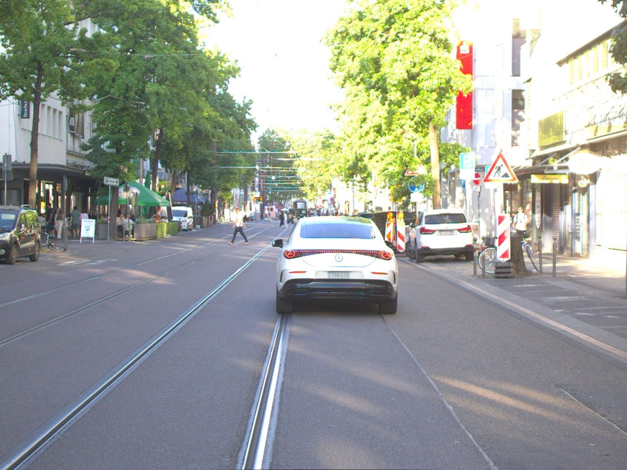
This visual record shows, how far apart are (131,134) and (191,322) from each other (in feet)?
166

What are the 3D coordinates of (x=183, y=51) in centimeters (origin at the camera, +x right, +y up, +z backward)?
(-662, 929, -6841)

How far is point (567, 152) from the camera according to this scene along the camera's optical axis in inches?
1828

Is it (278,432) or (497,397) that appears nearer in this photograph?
(278,432)

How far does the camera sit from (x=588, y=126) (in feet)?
139

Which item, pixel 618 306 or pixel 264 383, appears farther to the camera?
pixel 618 306

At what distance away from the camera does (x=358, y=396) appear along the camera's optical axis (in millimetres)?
11074

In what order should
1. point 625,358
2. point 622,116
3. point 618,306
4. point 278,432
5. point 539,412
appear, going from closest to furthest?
point 278,432
point 539,412
point 625,358
point 618,306
point 622,116

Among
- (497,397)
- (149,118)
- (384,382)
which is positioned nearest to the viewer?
(497,397)

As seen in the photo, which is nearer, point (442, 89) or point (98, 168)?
point (442, 89)

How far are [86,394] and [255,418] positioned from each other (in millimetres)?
1961

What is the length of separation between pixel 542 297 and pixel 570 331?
676 centimetres

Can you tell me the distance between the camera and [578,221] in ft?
152

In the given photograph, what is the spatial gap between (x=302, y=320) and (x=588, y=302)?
7011 mm

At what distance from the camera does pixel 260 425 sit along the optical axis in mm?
9610

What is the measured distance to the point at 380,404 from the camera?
10.7 meters

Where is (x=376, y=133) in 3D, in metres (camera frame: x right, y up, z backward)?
(3.33, 5.32, -70.97)

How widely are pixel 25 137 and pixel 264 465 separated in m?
59.4

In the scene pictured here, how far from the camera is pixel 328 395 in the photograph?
37.0 ft

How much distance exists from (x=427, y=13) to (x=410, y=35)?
159 inches

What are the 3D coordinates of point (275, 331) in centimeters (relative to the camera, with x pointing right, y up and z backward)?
(-48, -122, -1709)

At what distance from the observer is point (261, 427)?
9636mm

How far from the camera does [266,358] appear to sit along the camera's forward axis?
13940 mm
